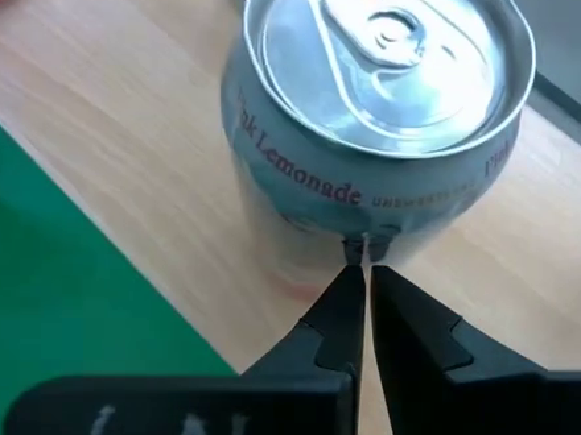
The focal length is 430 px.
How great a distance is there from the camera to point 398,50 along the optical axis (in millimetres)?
90

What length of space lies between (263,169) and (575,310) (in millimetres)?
176

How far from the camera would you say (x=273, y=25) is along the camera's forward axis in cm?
9.2

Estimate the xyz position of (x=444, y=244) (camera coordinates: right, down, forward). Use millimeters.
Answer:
(74, 13, 199)

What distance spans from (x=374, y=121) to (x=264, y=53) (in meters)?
0.027

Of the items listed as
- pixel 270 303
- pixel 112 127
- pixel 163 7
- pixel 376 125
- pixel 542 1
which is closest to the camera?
pixel 376 125

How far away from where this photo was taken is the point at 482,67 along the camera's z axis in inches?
3.56

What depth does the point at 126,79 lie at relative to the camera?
0.722 feet

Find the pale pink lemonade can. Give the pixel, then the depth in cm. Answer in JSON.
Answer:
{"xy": [375, 106], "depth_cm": 8.6}

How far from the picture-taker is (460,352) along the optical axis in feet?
0.202

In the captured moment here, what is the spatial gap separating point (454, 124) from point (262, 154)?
1.63 inches

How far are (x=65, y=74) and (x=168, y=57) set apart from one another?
5.0cm

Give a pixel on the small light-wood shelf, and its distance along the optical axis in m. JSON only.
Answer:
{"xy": [140, 137], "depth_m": 0.209}

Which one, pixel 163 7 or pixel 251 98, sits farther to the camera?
pixel 163 7

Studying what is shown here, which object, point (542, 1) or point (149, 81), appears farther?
point (542, 1)

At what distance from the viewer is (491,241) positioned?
7.87 inches

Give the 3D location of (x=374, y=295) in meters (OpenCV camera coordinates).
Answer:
(0.019, 0.017, 0.094)

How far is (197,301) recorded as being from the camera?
7.37 inches

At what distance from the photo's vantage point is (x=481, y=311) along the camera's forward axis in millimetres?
188
